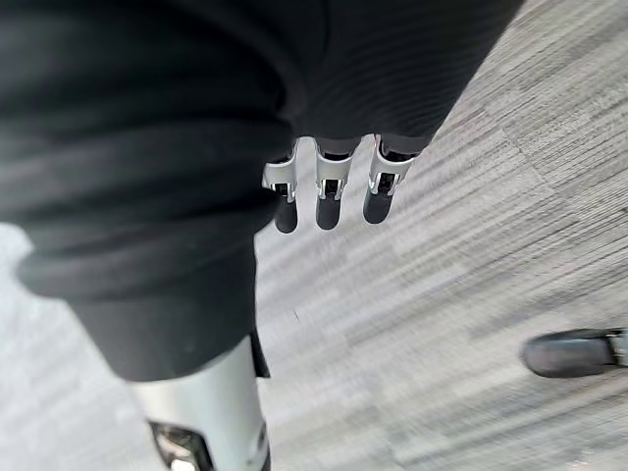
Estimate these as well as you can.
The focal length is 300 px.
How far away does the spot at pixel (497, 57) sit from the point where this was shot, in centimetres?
Roughly 57.1 centimetres.
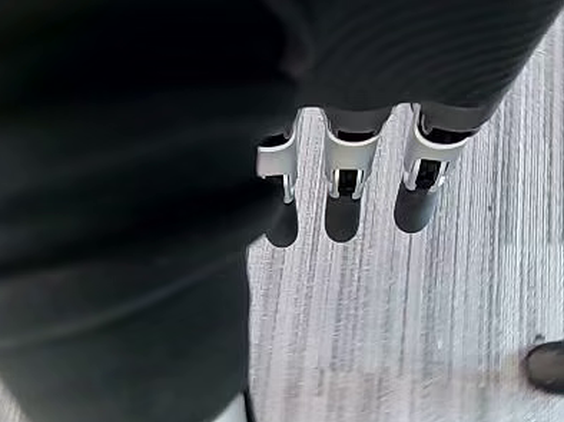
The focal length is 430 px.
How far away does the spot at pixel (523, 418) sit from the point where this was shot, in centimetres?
Roughly 47.4 centimetres.
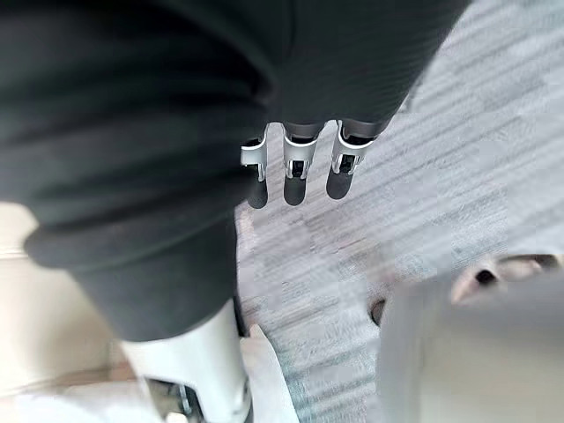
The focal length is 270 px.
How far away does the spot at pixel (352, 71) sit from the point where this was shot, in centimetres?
Roughly 6.5 centimetres.
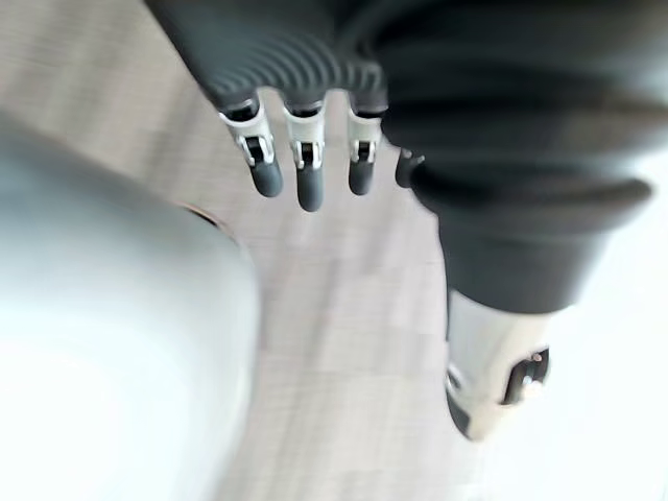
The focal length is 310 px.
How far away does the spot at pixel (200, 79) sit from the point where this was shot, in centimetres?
Roughly 8.6 centimetres.
